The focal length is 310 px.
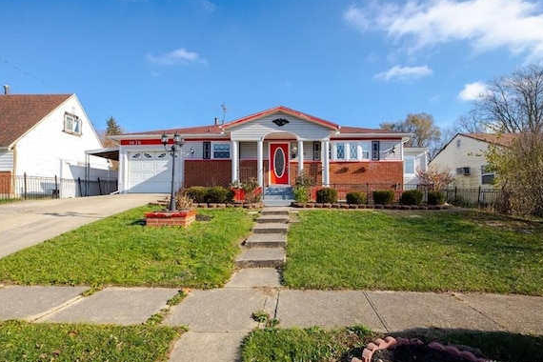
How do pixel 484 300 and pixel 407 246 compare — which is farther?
pixel 407 246

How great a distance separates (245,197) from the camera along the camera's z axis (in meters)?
12.8

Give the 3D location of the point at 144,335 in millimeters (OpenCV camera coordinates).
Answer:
(-1274, 1553, 3123)

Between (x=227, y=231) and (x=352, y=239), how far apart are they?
3.06 meters

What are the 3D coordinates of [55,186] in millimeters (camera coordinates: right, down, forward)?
(-12980, 322, 18951)

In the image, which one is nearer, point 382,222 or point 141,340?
point 141,340

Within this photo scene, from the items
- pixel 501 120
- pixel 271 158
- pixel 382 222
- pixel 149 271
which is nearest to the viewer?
pixel 149 271

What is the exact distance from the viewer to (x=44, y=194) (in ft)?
59.8

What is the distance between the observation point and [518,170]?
32.8 feet

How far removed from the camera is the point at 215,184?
646 inches

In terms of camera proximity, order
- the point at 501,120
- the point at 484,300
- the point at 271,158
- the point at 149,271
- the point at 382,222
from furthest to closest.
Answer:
the point at 501,120 > the point at 271,158 > the point at 382,222 > the point at 149,271 > the point at 484,300

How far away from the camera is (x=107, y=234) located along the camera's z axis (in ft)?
23.8

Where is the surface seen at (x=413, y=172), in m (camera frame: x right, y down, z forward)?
(9.39, -0.53, 20.07)

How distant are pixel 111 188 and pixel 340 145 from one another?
58.2 ft

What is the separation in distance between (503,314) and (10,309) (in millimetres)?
6044

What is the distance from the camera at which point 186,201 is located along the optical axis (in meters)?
9.64

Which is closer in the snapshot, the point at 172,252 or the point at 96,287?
the point at 96,287

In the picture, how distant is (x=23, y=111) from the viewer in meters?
19.9

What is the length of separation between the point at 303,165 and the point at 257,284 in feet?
36.3

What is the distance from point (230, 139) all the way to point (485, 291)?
13.4m

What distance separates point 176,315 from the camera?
146 inches

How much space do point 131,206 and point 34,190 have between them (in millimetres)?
10537

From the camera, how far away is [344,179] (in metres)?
16.0
